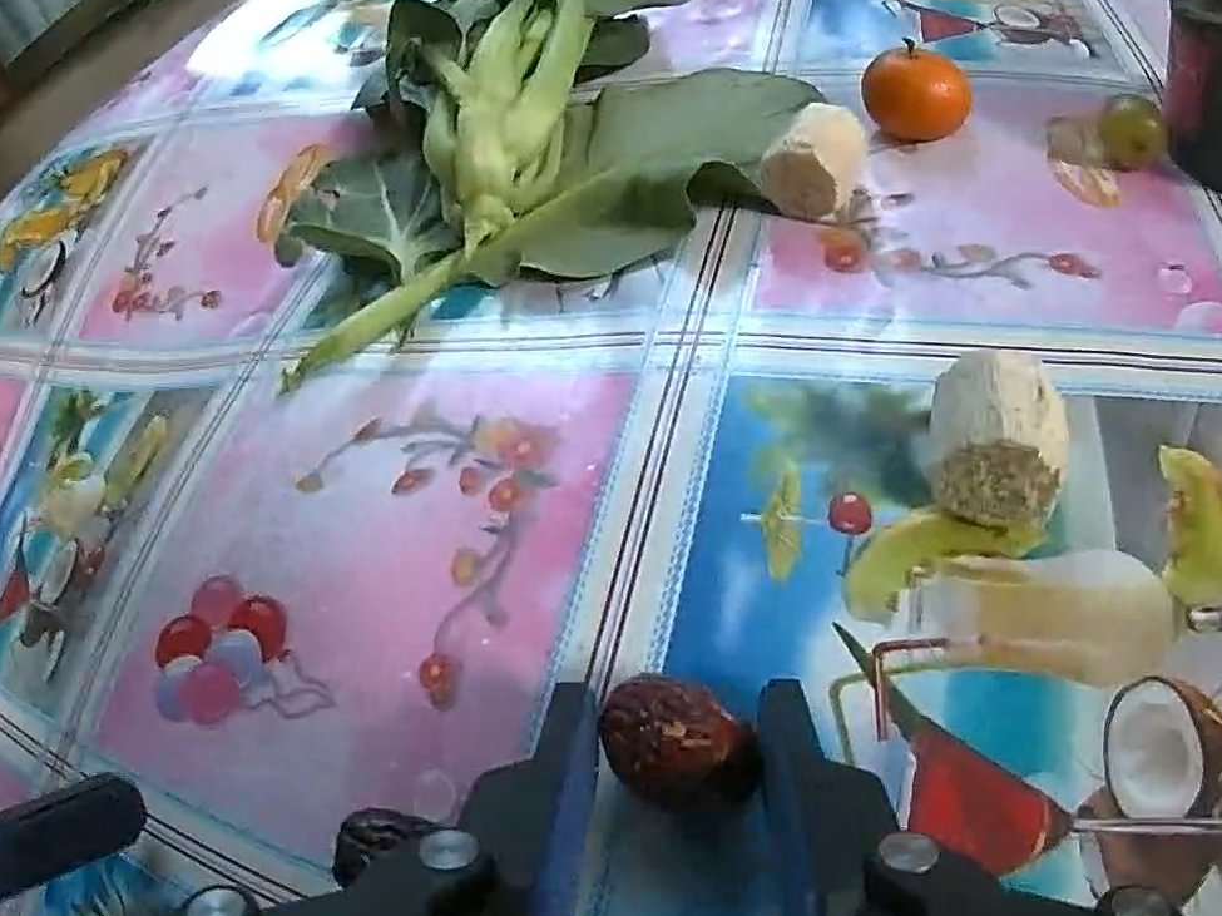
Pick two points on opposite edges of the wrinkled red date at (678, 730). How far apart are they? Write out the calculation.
Actual size ~ 2.0 cm
Edge pixels: (678, 678), (678, 811)
Size in the image = 811 - 678 = 133 px
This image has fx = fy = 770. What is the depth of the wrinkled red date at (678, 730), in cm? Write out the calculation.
Depth = focal length * actual size / size in the image = 770 * 2.0 / 133 = 11.6 cm
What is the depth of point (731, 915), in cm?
10.3
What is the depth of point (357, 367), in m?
0.193
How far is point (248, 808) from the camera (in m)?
0.129
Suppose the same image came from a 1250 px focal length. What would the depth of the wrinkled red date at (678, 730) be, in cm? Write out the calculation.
Depth = focal length * actual size / size in the image = 1250 * 2.0 / 133 = 18.8 cm
